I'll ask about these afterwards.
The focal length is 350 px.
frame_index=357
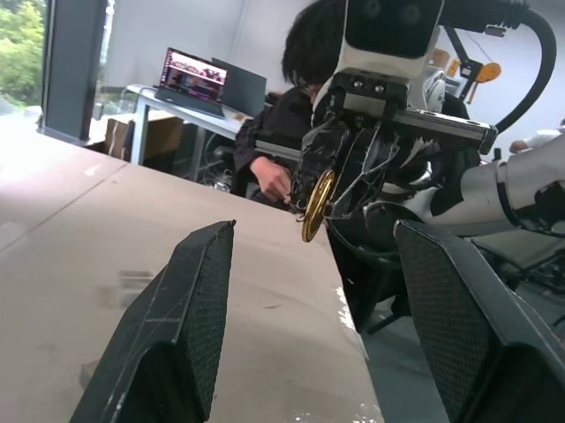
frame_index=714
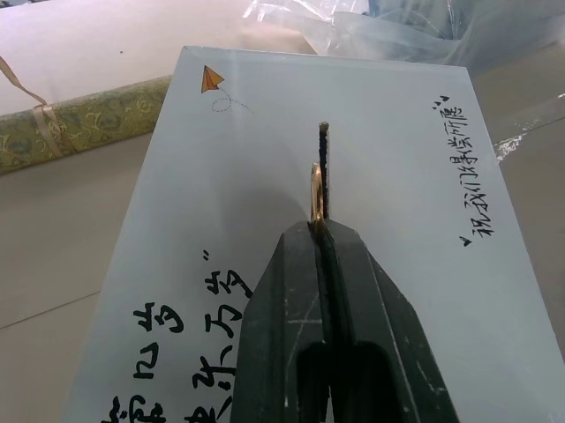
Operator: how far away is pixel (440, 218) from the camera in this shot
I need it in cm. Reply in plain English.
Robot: Pixel (440, 218) has a depth from the camera of 13 cm.
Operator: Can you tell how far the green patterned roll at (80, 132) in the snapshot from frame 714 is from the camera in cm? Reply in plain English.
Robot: The distance between the lens and the green patterned roll at (80, 132) in the snapshot from frame 714 is 29 cm.
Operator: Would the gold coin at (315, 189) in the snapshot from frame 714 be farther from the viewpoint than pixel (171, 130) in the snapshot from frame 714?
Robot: No
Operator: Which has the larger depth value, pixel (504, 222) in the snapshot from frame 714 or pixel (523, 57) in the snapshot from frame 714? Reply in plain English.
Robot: Looking at pixel (504, 222) in the snapshot from frame 714 and pixel (523, 57) in the snapshot from frame 714, the one further back is pixel (523, 57) in the snapshot from frame 714.
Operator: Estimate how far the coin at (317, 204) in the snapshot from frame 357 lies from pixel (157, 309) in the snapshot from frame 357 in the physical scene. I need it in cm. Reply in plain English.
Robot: The vector from pixel (157, 309) in the snapshot from frame 357 to the coin at (317, 204) in the snapshot from frame 357 has a length of 7 cm.
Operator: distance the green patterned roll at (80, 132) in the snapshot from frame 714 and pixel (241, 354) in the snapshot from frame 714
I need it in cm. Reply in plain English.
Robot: The direct distance between the green patterned roll at (80, 132) in the snapshot from frame 714 and pixel (241, 354) in the snapshot from frame 714 works out to 30 cm.
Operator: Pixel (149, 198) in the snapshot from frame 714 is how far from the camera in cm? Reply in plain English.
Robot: As far as I can tell, pixel (149, 198) in the snapshot from frame 714 is 12 cm from the camera.
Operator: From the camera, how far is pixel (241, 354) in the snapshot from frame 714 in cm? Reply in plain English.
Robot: The range from the camera to pixel (241, 354) in the snapshot from frame 714 is 6 cm.
